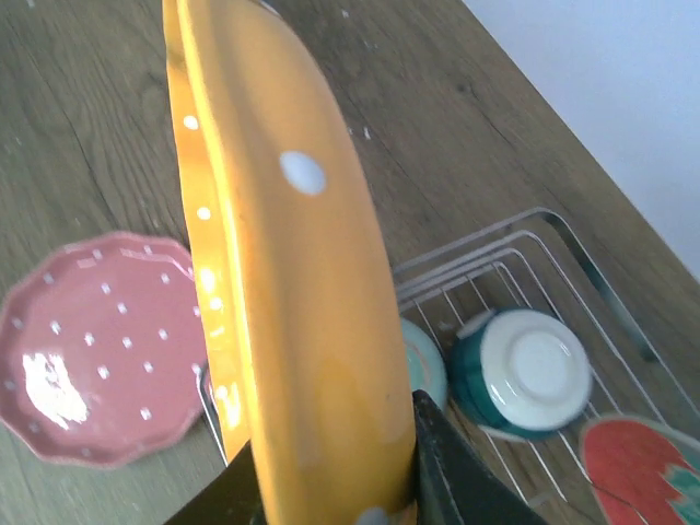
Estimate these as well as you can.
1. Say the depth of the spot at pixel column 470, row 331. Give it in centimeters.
Roughly 36.3 centimeters from the viewpoint.
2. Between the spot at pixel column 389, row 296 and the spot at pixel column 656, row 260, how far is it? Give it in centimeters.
approx 53.1 centimeters
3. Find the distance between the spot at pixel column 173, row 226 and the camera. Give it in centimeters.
42.3 centimeters or so.
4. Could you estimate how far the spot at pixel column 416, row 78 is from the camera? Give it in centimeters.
Roughly 52.5 centimeters from the viewpoint.
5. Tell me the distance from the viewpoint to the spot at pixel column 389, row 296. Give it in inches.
The depth is 2.9 inches.
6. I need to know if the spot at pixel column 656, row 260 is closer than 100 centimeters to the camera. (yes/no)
Yes.
